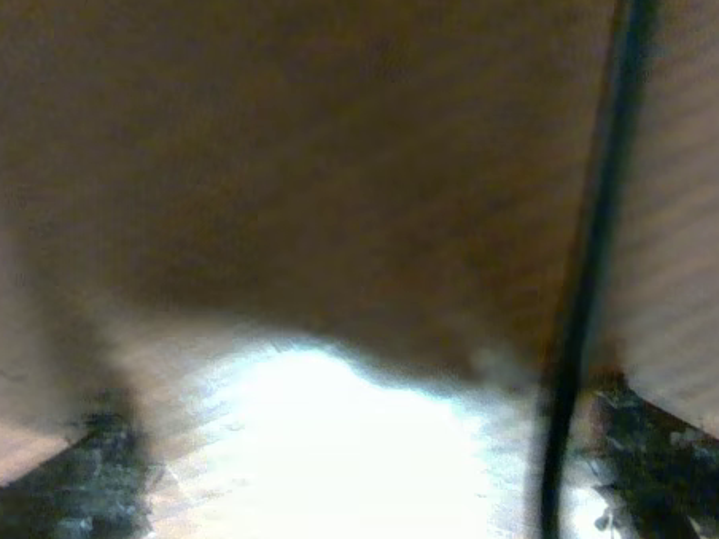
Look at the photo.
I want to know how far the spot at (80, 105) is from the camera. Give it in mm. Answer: 75 mm
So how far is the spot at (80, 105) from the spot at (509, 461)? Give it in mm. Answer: 97 mm
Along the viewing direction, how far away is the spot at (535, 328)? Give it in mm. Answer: 90 mm
